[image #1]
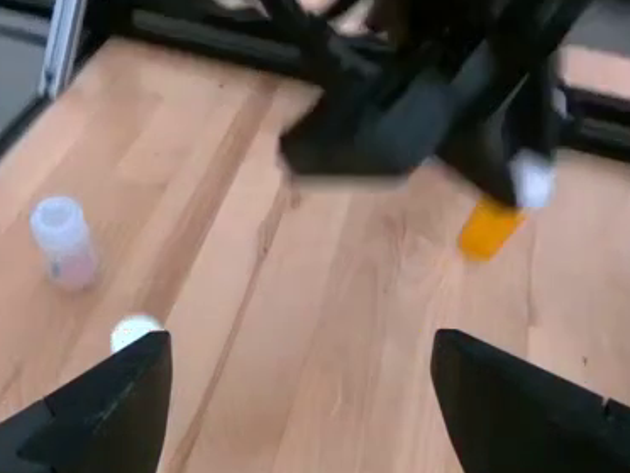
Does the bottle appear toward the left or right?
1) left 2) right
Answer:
1) left
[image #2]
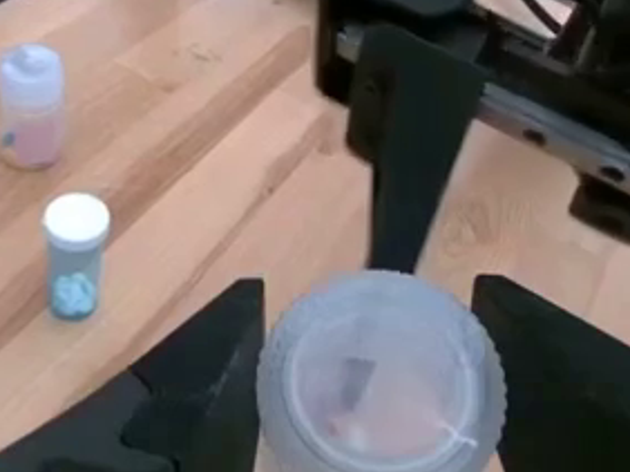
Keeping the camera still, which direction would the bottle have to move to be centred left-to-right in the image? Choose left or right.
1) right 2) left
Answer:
1) right
